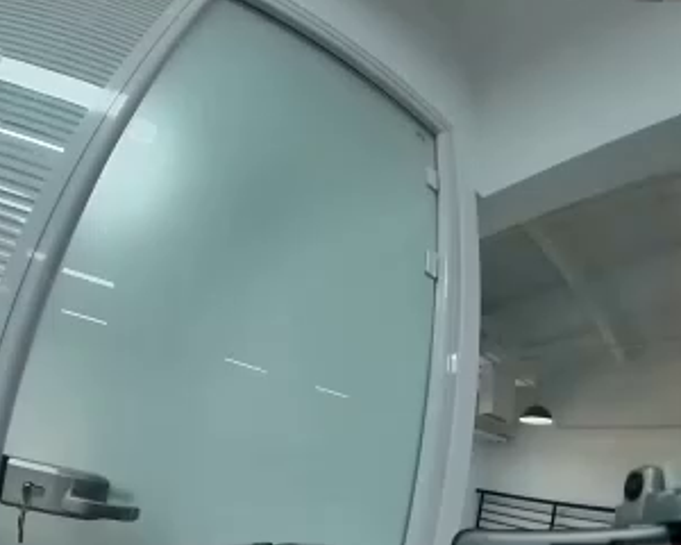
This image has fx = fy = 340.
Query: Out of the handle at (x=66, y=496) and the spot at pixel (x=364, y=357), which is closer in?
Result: the handle at (x=66, y=496)
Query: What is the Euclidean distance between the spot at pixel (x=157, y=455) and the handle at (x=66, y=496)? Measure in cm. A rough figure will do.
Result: 16 cm
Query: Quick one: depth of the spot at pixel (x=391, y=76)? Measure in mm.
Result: 1172 mm
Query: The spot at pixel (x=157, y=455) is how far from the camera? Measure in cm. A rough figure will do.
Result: 44 cm
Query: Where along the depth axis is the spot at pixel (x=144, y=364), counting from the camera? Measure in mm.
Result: 477 mm
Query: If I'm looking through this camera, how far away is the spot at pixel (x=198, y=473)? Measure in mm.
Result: 469 mm
